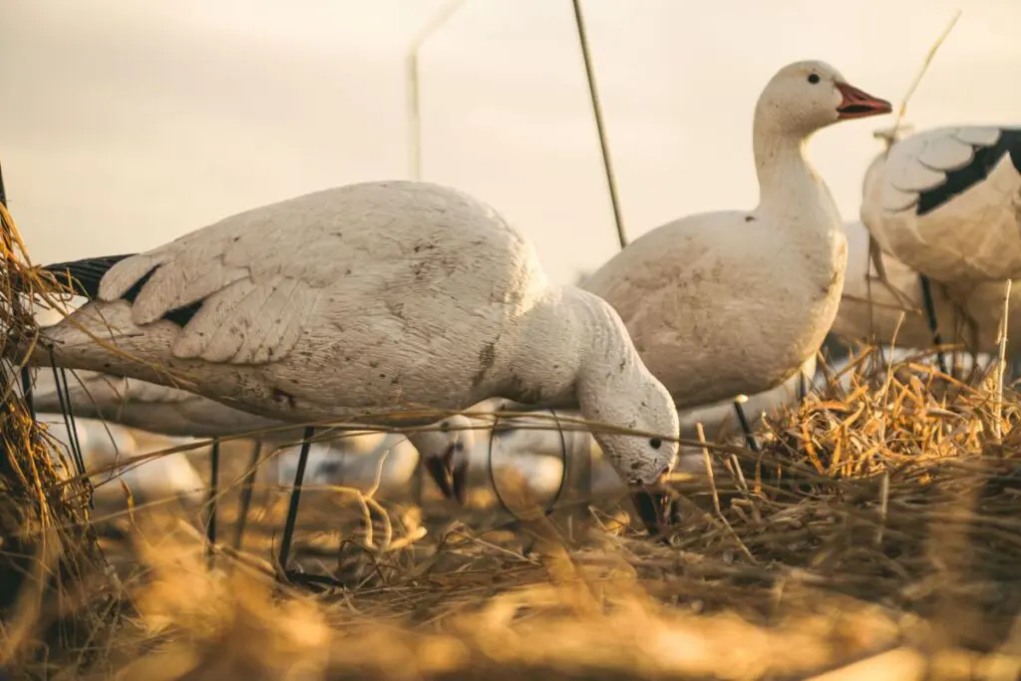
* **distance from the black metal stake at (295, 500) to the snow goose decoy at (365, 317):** 0.22 metres
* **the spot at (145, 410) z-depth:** 2.20 metres
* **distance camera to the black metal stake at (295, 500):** 1.62 metres
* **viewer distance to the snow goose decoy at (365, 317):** 1.51 metres
